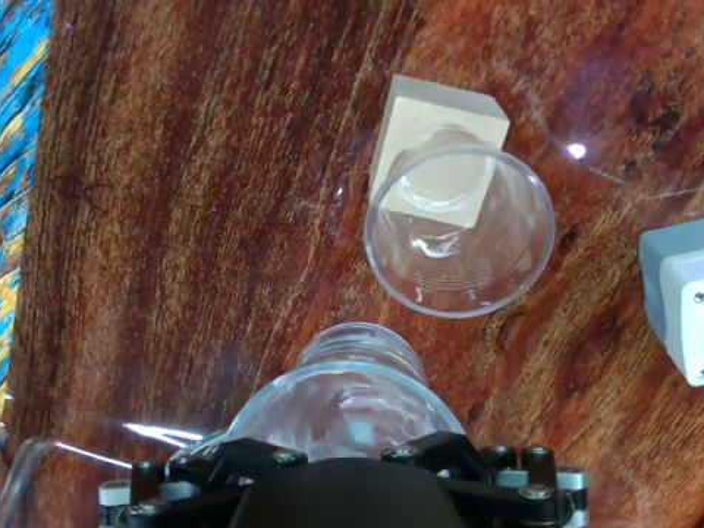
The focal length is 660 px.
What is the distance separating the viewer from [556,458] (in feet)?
1.672

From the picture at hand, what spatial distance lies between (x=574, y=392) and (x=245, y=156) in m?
0.285

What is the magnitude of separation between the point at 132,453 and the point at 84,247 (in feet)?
0.594

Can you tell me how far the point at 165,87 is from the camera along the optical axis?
39.8cm

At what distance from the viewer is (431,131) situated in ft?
1.115

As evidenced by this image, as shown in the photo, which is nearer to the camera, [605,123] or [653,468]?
[605,123]

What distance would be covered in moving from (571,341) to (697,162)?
0.461ft

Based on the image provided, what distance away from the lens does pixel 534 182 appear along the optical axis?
25.4cm

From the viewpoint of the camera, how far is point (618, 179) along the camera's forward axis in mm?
410

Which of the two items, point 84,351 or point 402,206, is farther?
point 84,351

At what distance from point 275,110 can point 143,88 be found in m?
0.080

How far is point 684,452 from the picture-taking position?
0.504 m

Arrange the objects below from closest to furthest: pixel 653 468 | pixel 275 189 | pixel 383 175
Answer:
1. pixel 383 175
2. pixel 275 189
3. pixel 653 468

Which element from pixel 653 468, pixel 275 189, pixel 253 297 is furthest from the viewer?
pixel 653 468

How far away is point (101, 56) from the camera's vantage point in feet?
1.285

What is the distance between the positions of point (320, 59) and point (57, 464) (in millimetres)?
386

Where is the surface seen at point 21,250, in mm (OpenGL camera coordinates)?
(-225, 9, -452)

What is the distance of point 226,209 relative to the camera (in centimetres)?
43.0

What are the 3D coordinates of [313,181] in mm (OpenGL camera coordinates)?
(-25, 52, -419)

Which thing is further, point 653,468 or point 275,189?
point 653,468

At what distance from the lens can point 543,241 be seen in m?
0.270

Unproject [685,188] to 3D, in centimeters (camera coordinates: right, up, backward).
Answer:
(20.5, 4.6, -41.1)

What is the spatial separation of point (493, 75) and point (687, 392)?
0.273 meters
